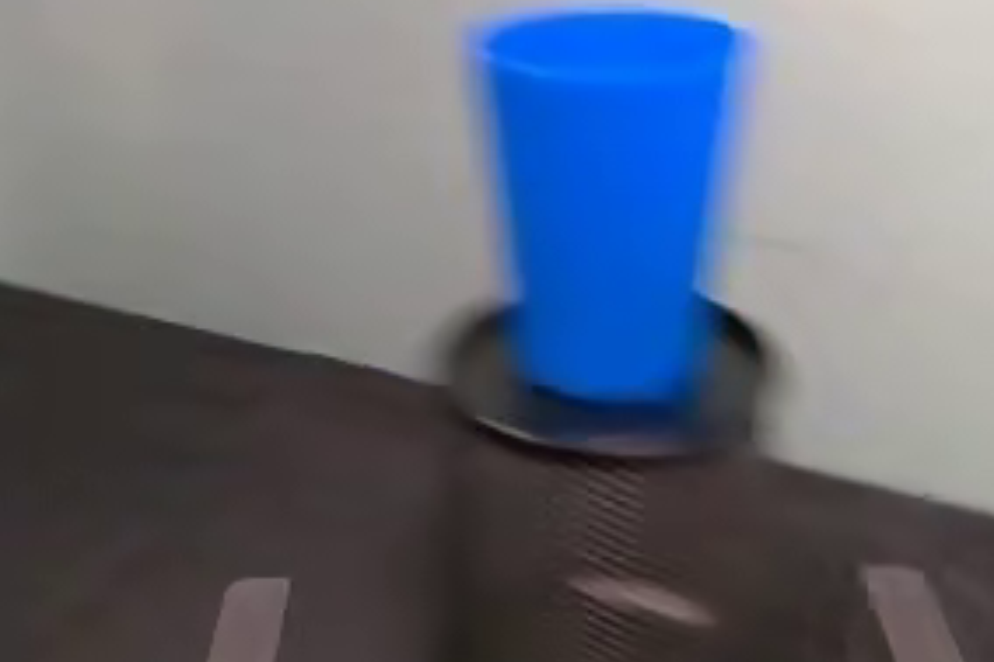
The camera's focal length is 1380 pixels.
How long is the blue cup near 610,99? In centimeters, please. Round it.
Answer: roughly 10 cm
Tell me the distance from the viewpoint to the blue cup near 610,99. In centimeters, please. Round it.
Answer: roughly 29 cm
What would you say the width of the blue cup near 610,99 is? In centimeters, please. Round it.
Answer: roughly 5 cm
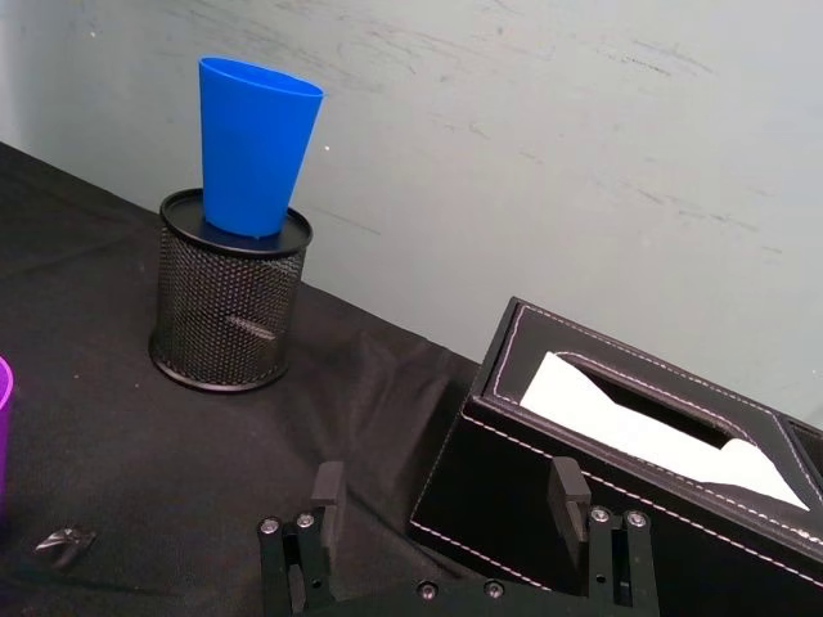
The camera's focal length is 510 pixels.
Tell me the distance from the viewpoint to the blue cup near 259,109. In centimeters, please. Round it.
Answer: roughly 24 cm
